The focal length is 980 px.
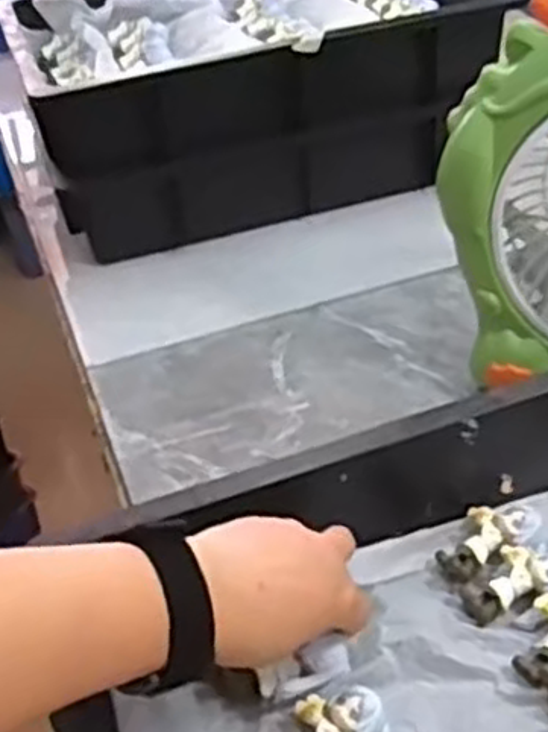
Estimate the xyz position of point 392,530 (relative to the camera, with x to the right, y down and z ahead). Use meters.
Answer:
(0.067, 0.093, 0.550)

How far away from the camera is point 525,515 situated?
22.00 inches

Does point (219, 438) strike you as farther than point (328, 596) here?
Yes

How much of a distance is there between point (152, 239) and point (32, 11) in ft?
1.03

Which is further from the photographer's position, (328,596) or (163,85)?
(163,85)

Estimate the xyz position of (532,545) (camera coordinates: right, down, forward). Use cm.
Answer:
(14.8, 10.3, 55.7)

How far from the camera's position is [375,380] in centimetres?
72.7

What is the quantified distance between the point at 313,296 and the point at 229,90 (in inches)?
7.38

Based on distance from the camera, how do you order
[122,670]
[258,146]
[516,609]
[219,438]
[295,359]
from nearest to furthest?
[122,670]
[516,609]
[219,438]
[295,359]
[258,146]

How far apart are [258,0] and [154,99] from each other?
0.29 m

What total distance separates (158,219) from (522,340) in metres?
0.37

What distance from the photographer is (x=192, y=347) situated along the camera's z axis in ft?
2.56

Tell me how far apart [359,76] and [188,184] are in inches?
6.90

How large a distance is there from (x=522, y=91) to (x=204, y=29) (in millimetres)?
481

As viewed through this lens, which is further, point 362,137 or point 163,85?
point 362,137

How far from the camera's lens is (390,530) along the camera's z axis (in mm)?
549

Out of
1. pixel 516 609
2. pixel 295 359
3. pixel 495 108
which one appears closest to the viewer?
pixel 516 609

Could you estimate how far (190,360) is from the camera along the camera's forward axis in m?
0.77

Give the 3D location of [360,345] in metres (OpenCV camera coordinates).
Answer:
(0.067, -0.016, 0.762)

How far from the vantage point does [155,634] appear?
1.195ft

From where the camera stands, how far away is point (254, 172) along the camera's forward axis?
2.901 feet

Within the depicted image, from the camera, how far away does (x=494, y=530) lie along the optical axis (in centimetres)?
55.5

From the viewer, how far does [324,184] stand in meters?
0.91
